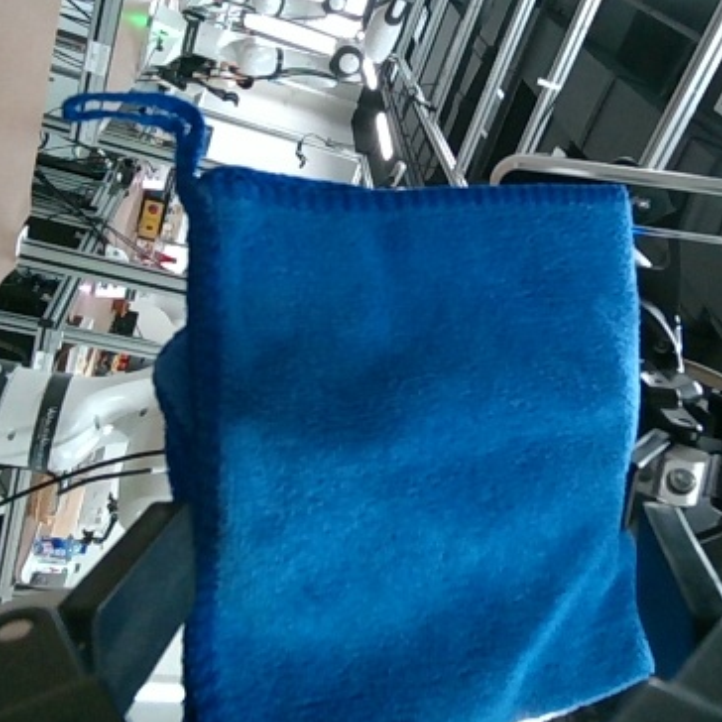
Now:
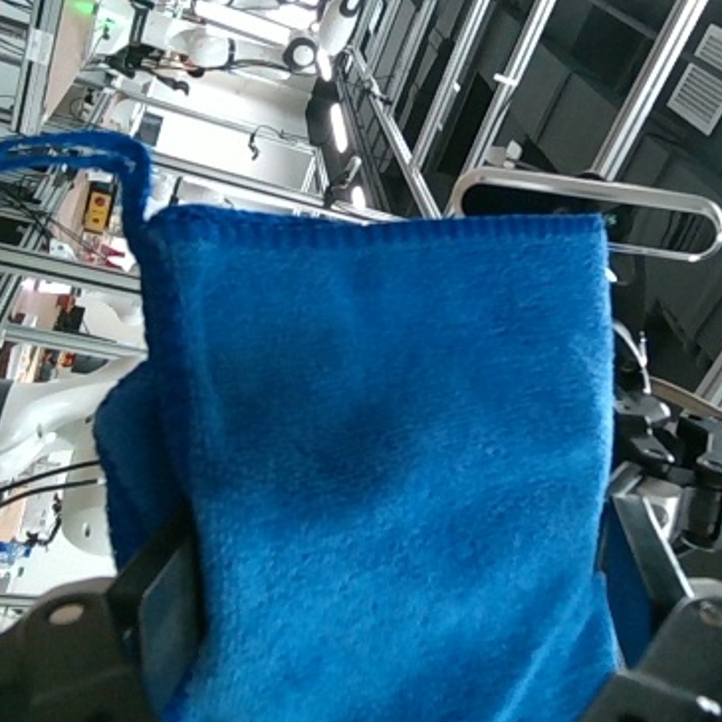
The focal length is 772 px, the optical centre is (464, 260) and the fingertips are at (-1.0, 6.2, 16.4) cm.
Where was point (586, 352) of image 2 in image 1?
[610, 315]
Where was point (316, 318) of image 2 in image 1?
[346, 273]
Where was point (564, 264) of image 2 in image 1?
[587, 231]
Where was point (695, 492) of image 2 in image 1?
out of view
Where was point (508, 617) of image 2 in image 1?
[532, 563]
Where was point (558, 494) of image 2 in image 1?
[584, 450]
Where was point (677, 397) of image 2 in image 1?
[711, 379]
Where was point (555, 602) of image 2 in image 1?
[579, 552]
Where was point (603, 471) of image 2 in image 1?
[630, 431]
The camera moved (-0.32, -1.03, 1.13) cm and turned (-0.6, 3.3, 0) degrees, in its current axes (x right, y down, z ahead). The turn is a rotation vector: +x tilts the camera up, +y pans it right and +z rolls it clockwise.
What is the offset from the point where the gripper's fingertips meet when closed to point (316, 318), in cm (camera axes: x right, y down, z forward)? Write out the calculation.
Match in image 1: (346, 273)
Lens distortion: small
Corrected for the turn = (346, 273) rotated by (0.6, -3.3, 0) degrees = (300, 265)
Disparity in y = 265 − 318 = -53 px
Pixels from centre = 265 − 260 = 5 px
Depth = (focal length × move down − pixels from centre × move ahead) / disparity = (772 × (-1.03) − 5 × 1.13) / (-53) = (-795.16 − 5.65) / (-53) = -800.81 / (-53) = 15.1 cm
Right of the camera = (x − centre x) × depth / focal length = (316 − 464) × 15.1 / 772 = -2.9 cm
Down from the camera = (y − centre y) × depth / focal length = (318 − 260) × 15.1 / 772 = 1.1 cm
Offset = (right, down, depth) − fingertips = (-2.9, 1.1, 15.1) − (-1.0, 6.2, 16.4) = (-1.9, -5.1, -1.3) cm
Is that point where the fingertips would close? no
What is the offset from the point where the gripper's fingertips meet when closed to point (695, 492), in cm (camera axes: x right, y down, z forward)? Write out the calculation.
Match in image 1: out of view, so can't triangulate
Estimated depth ≈ 25.8 cm
Right of the camera = (x − centre x) × depth / focal length = (695 − 464) × 25.8 / 772 = 7.7 cm
Down from the camera = (y − centre y) × depth / focal length = (492 − 260) × 25.8 / 772 = 7.8 cm
Offset = (right, down, depth) − fingertips = (7.7, 7.8, 25.8) − (-1.0, 6.2, 16.4) = (8.7, 1.6, 9.4) cm
Is that point where the fingertips would close? no
